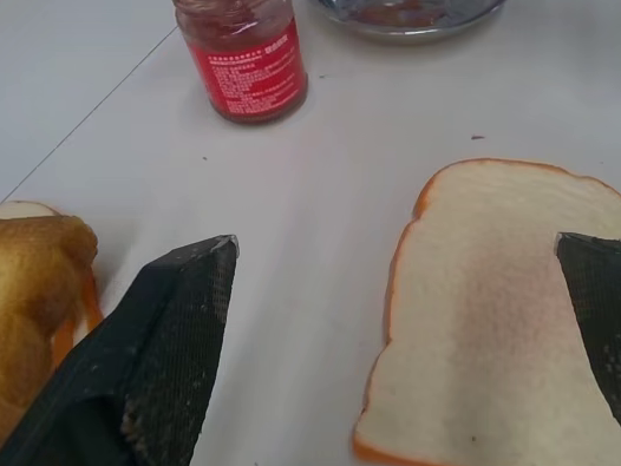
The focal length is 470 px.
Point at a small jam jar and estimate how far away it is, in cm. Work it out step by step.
Location: (236, 23)
Edge pixels: (189, 48), (293, 13)
Apparent size = √((293 − 189)² + (48 − 13)²) = 110 px
Real size ≈ 5.3 cm
Depth = focal length × real size ÷ apparent size = 470 × 5.3 ÷ 110 = 22.6 cm
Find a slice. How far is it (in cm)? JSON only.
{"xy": [483, 394], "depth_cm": 15.6}
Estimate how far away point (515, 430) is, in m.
0.149
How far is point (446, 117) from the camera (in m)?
0.252
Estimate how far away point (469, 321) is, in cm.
17.1
